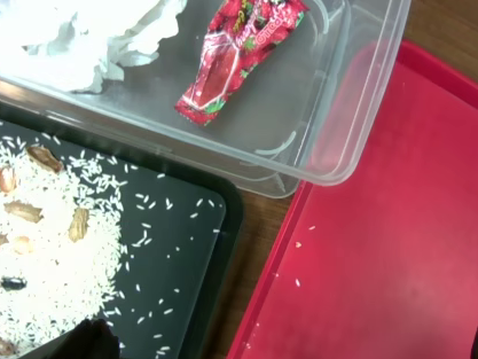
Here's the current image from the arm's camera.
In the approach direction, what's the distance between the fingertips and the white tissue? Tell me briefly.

Approx. 0.204 metres.

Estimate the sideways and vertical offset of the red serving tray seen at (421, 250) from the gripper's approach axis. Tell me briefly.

Move 0.120 metres right and 0.121 metres down.

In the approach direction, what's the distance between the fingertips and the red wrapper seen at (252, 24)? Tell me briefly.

Approx. 0.253 metres.

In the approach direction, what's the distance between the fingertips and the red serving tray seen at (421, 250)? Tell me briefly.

Approx. 0.231 metres.

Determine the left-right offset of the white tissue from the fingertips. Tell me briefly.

It's 0.160 metres left.

